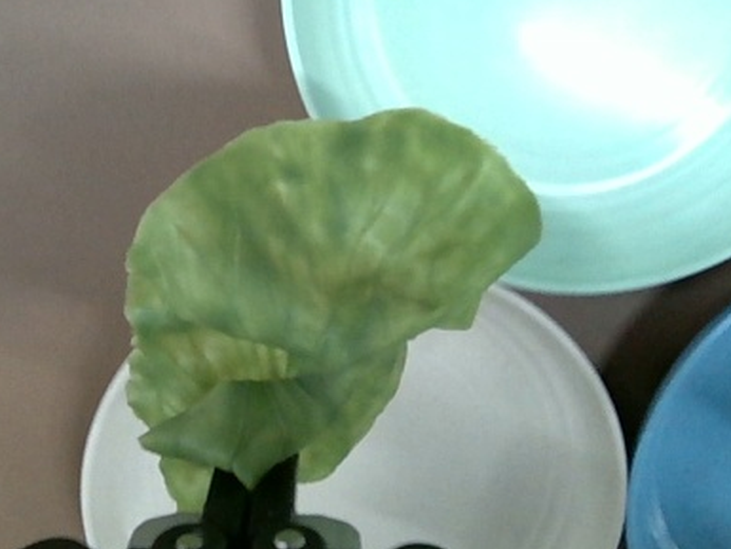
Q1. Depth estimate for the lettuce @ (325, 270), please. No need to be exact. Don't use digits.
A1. Fifteen centimetres

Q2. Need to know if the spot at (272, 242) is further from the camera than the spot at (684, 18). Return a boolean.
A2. False

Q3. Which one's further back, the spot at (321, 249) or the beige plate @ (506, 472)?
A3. The beige plate @ (506, 472)

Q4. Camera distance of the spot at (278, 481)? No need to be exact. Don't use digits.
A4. Fourteen centimetres

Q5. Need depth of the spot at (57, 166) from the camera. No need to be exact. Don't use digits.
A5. Twenty-five centimetres

